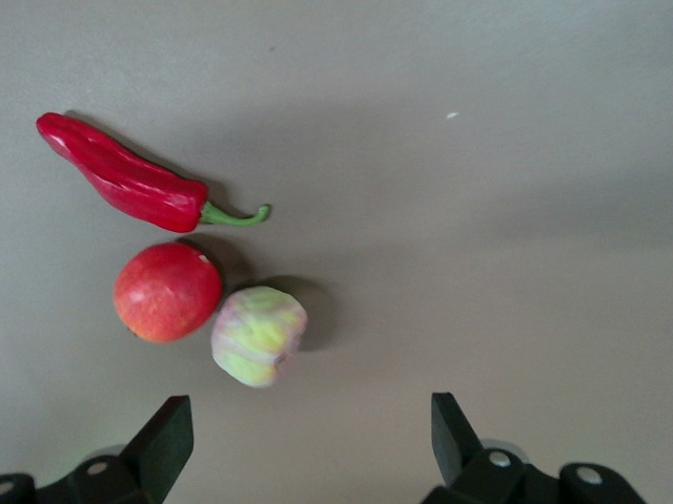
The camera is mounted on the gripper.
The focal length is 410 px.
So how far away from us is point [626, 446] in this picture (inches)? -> Maybe 14.6 in.
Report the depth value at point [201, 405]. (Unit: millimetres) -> Point [201, 405] sits about 424 mm away.
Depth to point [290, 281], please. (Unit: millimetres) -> Looks like 345 mm.
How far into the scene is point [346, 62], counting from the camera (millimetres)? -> Somewhere near 267 mm.
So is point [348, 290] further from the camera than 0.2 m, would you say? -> yep
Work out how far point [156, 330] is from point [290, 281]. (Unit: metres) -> It comes to 0.110 m.
